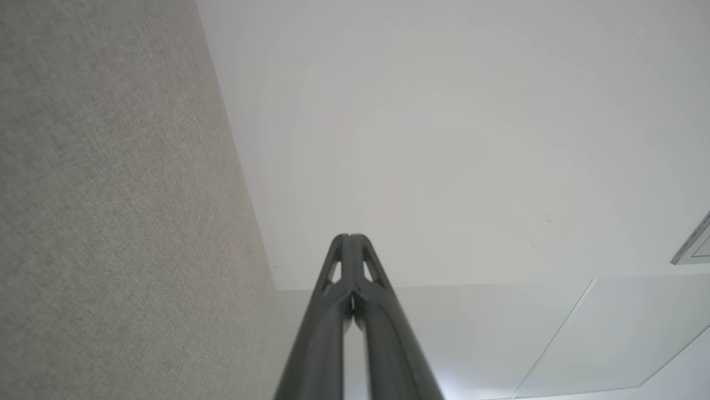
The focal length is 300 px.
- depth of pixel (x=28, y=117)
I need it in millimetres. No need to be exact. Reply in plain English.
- Depth: 127 millimeters.
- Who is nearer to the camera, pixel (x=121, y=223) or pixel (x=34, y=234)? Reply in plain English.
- Going with pixel (x=34, y=234).
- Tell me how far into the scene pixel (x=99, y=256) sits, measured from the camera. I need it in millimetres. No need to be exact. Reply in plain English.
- It's 164 millimeters away.
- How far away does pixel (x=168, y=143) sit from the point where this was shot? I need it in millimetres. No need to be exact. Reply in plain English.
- Close to 235 millimeters.
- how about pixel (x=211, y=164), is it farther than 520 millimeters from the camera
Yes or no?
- No
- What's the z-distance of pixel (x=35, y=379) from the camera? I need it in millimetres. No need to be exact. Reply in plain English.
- Looks like 128 millimeters.
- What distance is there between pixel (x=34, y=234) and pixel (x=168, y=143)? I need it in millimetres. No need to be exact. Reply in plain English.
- ~123 millimeters
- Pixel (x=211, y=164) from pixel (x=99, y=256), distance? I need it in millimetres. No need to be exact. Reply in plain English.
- Looks like 161 millimeters.
